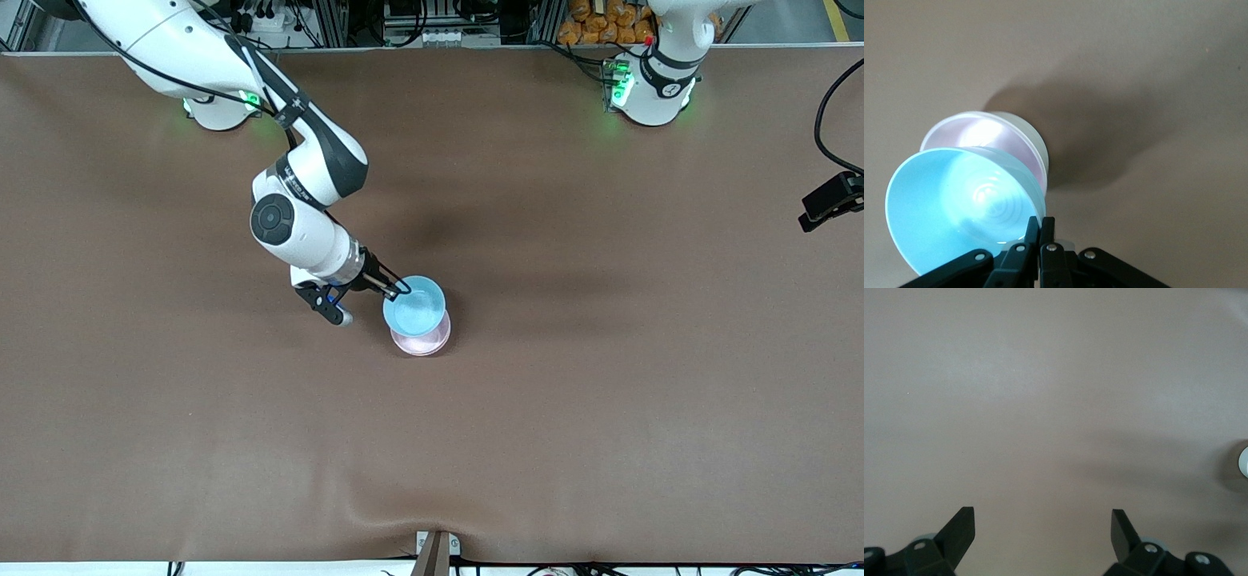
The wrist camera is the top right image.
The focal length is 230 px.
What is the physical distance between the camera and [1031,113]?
22.3cm

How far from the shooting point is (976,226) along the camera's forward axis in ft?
0.694

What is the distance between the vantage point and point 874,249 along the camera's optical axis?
348mm

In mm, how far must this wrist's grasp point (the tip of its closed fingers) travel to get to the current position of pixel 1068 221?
98

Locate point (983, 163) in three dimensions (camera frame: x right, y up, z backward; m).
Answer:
(-0.061, -0.015, -0.192)

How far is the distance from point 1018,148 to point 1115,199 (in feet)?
0.357

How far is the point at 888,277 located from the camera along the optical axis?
35.9 cm

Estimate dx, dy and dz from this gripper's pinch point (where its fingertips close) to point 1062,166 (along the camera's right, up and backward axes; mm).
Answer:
(16, 37, -70)

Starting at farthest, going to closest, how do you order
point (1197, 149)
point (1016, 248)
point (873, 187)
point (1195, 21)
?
1. point (873, 187)
2. point (1197, 149)
3. point (1195, 21)
4. point (1016, 248)

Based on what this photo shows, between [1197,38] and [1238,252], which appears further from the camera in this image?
[1238,252]

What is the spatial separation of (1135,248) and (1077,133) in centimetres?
14.2

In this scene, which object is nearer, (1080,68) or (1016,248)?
(1016,248)

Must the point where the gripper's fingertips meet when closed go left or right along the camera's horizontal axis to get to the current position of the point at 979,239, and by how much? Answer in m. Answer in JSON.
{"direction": "left", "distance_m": 0.061}

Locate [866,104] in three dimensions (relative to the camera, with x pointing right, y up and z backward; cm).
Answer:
(-21.7, 4.6, -26.1)

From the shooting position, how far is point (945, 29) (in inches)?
8.39

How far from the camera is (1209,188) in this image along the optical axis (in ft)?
0.677

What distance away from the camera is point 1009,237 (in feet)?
0.694

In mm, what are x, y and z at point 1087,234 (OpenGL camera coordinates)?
(33, -99, -258)

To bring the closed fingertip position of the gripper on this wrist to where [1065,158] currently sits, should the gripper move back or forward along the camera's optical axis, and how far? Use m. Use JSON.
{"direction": "forward", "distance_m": 0.067}

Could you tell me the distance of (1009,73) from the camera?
215 mm

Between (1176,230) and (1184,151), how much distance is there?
3.35 inches

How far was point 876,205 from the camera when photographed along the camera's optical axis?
0.315m

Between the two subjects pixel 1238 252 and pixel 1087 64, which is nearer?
pixel 1087 64

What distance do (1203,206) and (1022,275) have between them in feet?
0.628

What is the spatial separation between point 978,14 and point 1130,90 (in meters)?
0.149

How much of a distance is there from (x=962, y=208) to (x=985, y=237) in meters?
0.034

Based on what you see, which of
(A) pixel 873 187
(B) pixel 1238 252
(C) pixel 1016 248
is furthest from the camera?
(A) pixel 873 187
